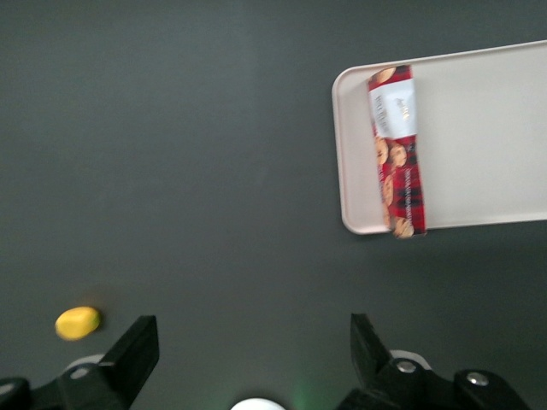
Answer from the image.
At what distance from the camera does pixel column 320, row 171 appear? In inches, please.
Approx. 21.2 in.
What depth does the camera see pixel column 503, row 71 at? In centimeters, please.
Approx. 47.9 cm.
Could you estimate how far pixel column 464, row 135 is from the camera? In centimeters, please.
Approx. 50.4 cm.
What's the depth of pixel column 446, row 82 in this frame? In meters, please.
Approx. 0.490 m.
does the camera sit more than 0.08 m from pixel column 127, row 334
Yes.
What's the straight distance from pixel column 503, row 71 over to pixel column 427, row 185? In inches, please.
Approx. 7.6 in.
